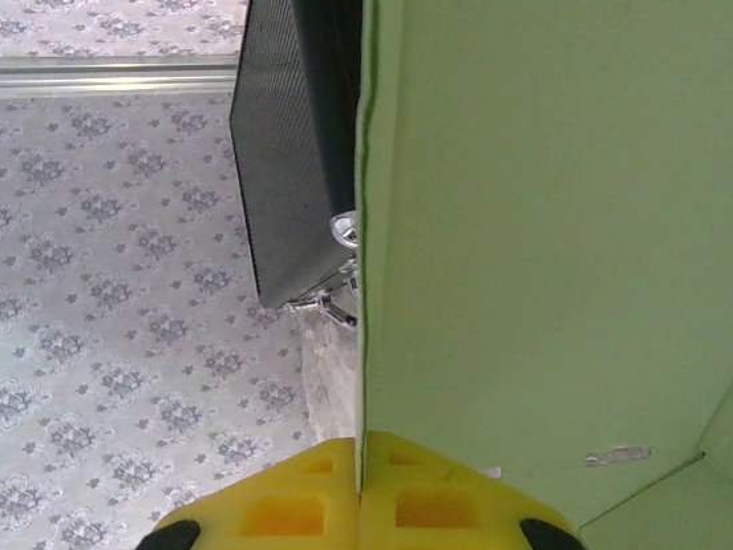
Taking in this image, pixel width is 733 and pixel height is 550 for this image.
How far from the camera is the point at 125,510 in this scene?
25.27 inches

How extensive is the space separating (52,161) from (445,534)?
76.8cm

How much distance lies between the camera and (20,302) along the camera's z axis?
0.638m

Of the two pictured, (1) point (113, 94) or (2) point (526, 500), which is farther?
(1) point (113, 94)

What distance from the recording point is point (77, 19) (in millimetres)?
595

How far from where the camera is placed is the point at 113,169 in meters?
0.696

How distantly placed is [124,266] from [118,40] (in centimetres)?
29.2

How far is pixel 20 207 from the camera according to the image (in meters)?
0.653

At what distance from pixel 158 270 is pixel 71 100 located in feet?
0.862

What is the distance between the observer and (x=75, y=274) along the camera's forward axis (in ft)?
2.174

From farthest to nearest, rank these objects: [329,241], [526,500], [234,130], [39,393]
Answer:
[39,393]
[234,130]
[329,241]
[526,500]

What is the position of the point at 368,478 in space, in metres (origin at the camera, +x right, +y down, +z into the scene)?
(0.000, 0.029, 0.074)

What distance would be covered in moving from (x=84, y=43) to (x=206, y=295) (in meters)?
0.360

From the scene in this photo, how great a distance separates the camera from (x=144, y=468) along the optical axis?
2.149ft

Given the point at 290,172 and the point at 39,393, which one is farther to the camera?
the point at 39,393

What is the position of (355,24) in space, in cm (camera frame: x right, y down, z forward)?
(-0.5, -12.0, 24.6)

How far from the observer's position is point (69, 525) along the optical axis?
620 millimetres

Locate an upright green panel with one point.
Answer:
(565, 213)
